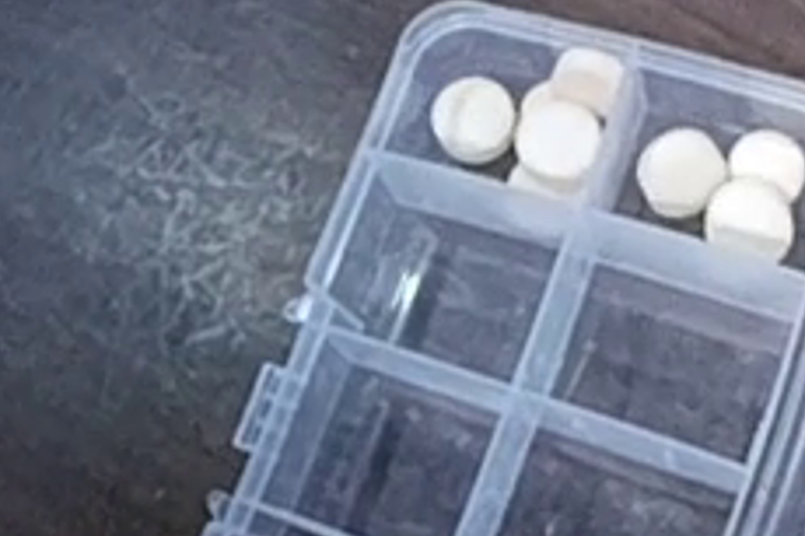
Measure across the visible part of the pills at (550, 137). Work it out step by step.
True size ≈ 1.2 cm
Edges: (520, 122), (595, 160)
Size in pixels = sqrt((595 - 520)^2 + (160 - 122)^2) = 84 px
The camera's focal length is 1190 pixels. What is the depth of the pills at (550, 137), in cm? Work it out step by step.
Distance = focal length * true size / size in pixels = 1190 * 1.2 / 84 = 17.0 cm
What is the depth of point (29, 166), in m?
0.20
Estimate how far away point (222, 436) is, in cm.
17.9
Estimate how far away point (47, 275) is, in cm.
19.7
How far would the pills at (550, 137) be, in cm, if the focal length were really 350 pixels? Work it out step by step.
Distance = focal length * true size / size in pixels = 350 * 1.2 / 84 = 5.0 cm
